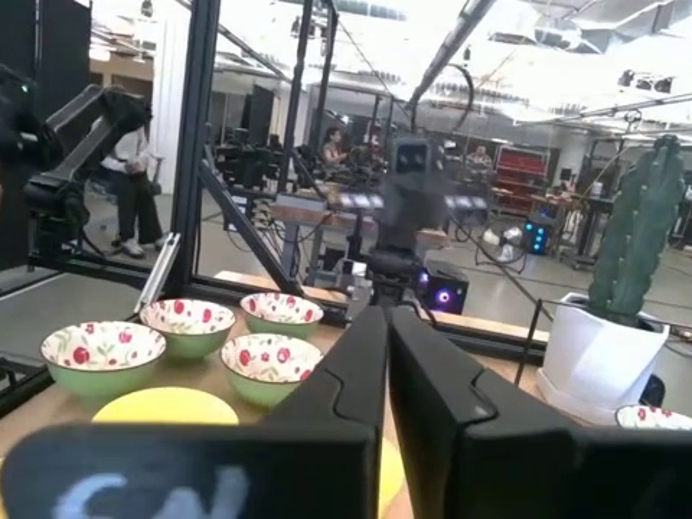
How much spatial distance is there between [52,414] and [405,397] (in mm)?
440

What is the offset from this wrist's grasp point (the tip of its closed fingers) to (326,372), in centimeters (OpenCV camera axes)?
(-1.2, 0.0, -3.9)

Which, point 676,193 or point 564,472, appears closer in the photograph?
point 564,472

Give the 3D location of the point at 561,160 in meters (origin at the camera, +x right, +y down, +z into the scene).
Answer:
(1.740, -0.798, 3.779)

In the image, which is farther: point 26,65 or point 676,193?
point 26,65

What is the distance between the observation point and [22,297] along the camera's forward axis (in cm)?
213.6

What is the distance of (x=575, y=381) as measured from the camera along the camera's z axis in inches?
21.70

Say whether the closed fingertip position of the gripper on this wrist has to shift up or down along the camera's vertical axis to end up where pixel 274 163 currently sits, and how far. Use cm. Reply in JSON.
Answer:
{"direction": "up", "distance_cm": 42.1}

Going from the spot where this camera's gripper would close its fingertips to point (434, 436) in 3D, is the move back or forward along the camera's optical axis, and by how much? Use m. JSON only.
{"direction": "back", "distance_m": 0.041}

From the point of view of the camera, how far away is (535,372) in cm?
64.9

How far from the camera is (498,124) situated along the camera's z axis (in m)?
3.730

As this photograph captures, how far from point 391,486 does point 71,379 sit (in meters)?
0.290

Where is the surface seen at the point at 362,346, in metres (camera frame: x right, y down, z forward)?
(0.003, 0.015, 0.082)

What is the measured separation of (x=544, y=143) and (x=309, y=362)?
3.777 m

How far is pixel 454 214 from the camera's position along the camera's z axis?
561 millimetres

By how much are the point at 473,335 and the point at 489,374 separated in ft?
2.213

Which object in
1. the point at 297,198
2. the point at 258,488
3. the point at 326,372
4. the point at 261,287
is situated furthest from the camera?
the point at 297,198

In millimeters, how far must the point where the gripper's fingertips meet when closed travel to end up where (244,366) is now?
419

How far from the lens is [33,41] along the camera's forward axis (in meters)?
2.135

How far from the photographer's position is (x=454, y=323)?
0.740 m

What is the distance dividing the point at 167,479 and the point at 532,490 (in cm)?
3.1

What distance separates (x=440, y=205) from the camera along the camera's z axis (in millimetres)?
558

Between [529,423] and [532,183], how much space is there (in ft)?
13.328

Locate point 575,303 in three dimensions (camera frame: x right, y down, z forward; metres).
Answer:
(0.289, 0.055, 0.590)

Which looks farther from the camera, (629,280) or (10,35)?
(10,35)

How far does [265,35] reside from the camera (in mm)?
3556

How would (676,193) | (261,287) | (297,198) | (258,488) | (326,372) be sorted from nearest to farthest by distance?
(258,488)
(326,372)
(676,193)
(261,287)
(297,198)
